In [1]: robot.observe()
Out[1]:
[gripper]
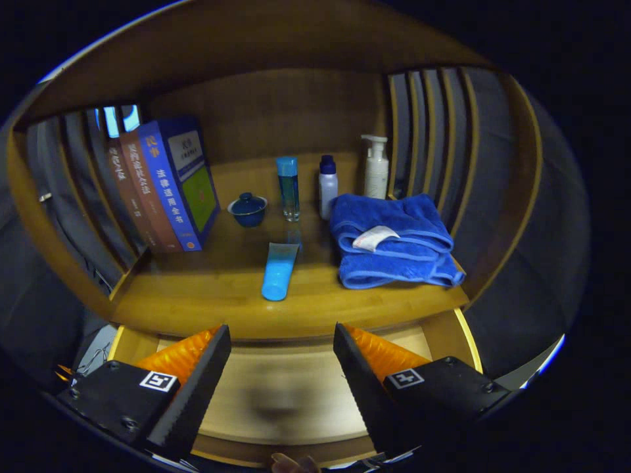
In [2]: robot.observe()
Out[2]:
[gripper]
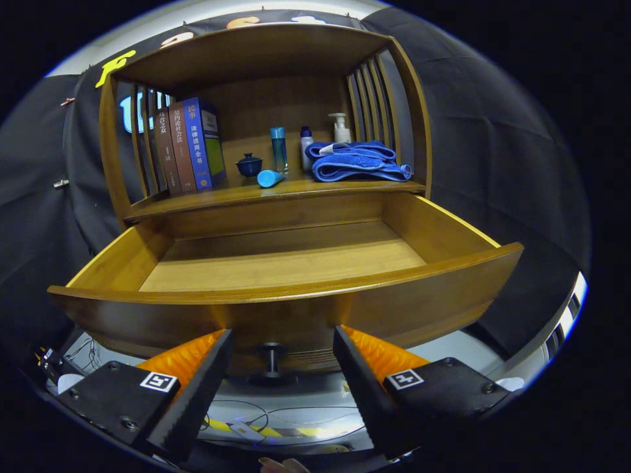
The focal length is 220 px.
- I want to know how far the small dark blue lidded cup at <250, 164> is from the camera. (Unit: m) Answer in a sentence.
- The small dark blue lidded cup at <250, 164> sits about 0.507 metres away.
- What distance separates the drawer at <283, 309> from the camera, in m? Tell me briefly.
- It's 0.123 metres away.
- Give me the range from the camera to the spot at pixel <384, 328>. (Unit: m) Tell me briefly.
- I'd say 0.148 metres.
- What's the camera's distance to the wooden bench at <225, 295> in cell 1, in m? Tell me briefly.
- Maybe 0.268 metres.
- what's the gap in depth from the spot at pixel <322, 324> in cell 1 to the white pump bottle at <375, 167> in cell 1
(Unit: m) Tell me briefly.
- 0.144 metres more distance.
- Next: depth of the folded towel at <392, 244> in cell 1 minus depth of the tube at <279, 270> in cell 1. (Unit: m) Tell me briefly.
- Roughly -0.045 metres.
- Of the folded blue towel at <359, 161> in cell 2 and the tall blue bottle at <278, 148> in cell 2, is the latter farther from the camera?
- Yes.
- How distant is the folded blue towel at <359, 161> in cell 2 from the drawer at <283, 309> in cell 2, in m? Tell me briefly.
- It's about 0.326 metres.
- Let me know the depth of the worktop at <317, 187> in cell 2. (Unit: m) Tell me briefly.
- The depth is 0.341 metres.
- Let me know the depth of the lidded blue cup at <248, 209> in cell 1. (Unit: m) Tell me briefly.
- That's 0.392 metres.
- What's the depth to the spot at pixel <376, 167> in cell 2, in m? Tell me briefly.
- Maybe 0.355 metres.
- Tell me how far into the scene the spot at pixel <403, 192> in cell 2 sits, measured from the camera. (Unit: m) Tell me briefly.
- It's roughly 0.377 metres from the lens.
